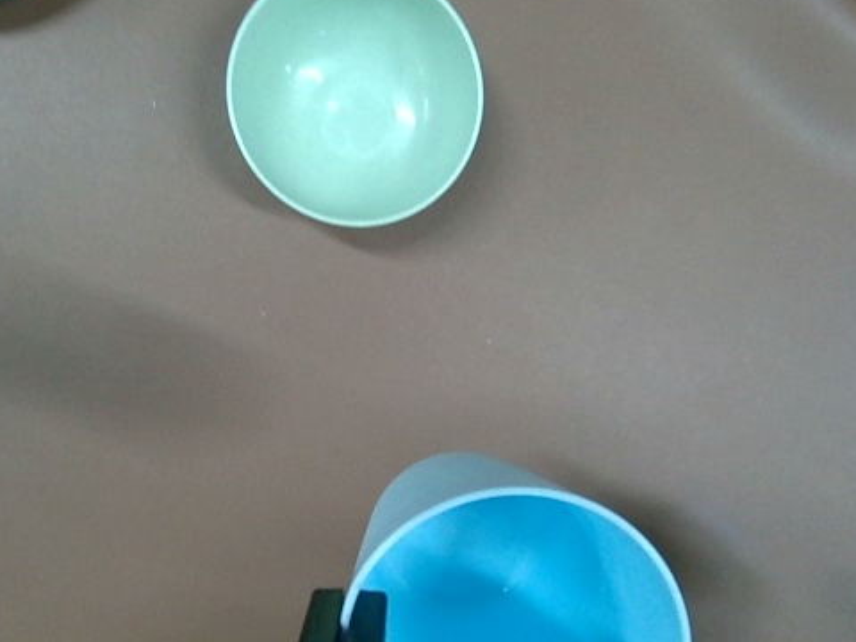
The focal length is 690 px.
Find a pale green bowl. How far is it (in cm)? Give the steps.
Position in the image: (355, 88)
Opposite edges: (227, 92), (482, 92)
Size in pixels = 482 - 227 = 255 px
Real size ~ 13.5 cm
Depth = focal length * real size / size in pixels = 690 * 13.5 / 255 = 36.5 cm
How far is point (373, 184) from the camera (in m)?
0.400
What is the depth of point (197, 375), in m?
0.429
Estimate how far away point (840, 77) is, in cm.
44.0
